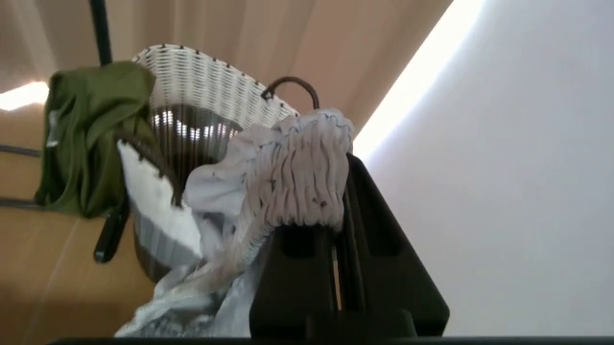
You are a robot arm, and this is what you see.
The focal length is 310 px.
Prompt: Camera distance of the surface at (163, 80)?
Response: 663 mm.

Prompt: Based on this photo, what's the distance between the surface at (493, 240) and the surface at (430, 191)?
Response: Around 196 mm, point to point.

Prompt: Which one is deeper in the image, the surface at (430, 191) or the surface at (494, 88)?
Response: The more distant is the surface at (430, 191).

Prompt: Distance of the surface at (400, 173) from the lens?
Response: That's 866 mm.

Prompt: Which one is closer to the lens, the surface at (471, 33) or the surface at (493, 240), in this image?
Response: It's the surface at (493, 240).

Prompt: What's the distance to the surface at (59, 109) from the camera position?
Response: Roughly 433 mm.

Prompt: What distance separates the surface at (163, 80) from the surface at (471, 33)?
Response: It comes to 695 mm.

